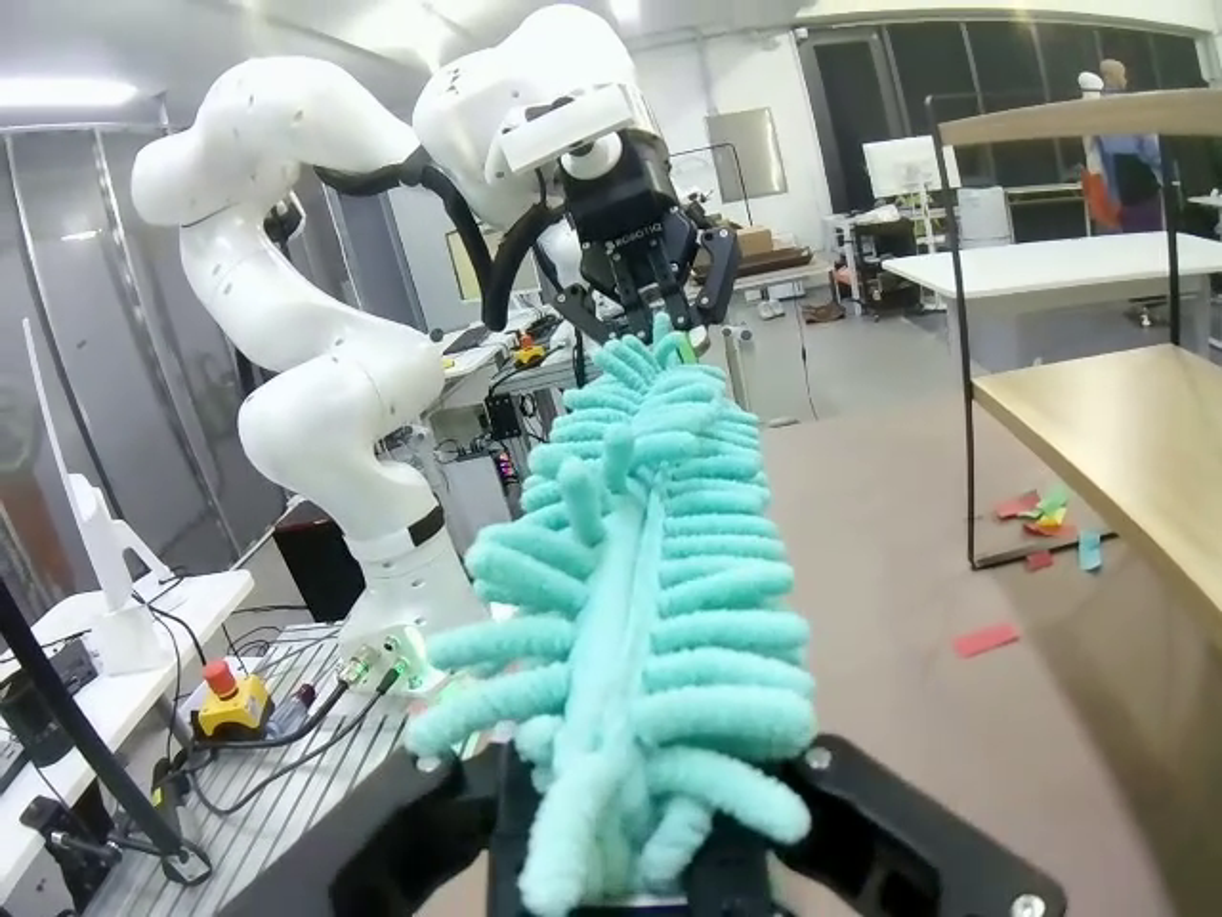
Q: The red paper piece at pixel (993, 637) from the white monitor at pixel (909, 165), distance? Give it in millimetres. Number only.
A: 5416
